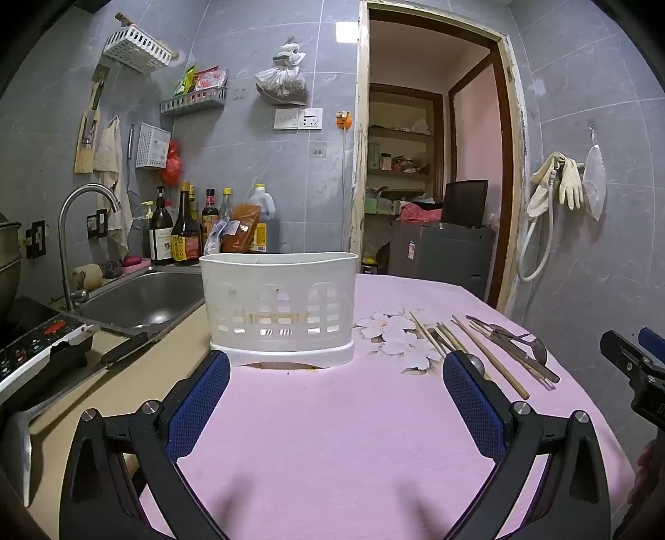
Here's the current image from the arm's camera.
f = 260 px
Is it the case that pixel (360, 193) lies farther from the camera than pixel (450, 170)?

No

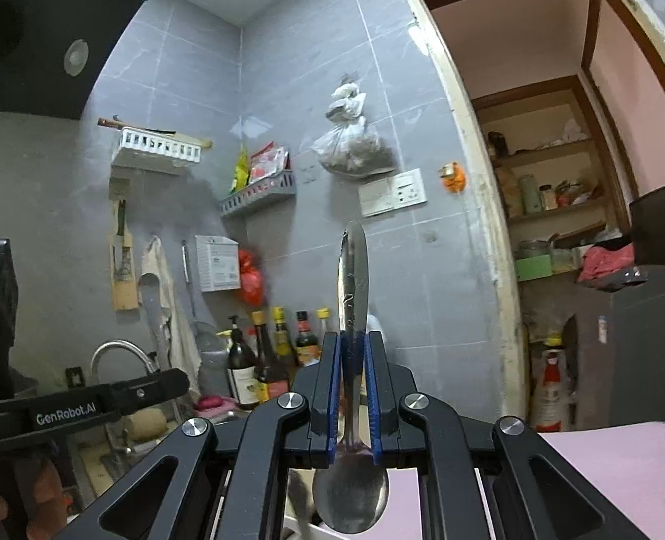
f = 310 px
Is it the case that pixel (570, 245) lies farther from the camera than pixel (117, 285)?

Yes

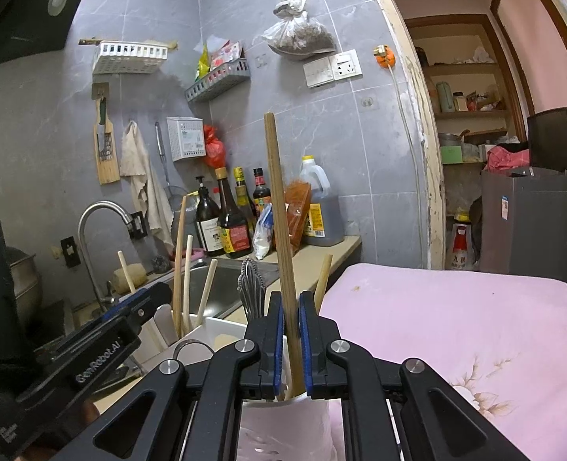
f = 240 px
Is it the case that pixel (376, 311) lies farther from the camera than pixel (163, 271)?

No

